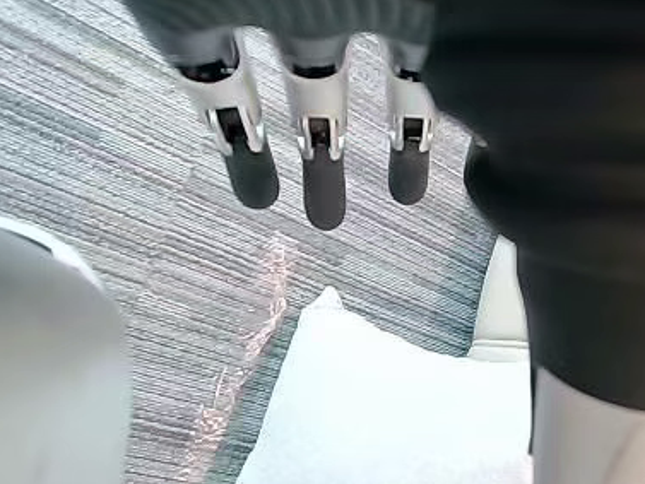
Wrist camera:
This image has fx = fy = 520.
**Which is at less depth: the point at column 543, row 206 or the point at column 9, row 373? Answer in JSON.**
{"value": "point at column 543, row 206"}

**The point at column 175, row 365 further away than the point at column 466, row 100? Answer in JSON.**
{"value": true}

**the point at column 349, row 336 vs the point at column 214, row 64, which is further away
Answer in JSON.**
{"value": "point at column 349, row 336"}

